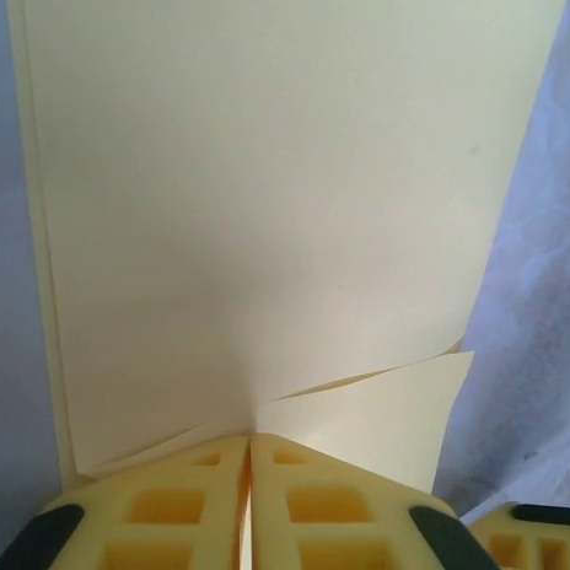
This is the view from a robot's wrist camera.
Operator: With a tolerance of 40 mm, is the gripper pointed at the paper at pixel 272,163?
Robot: No
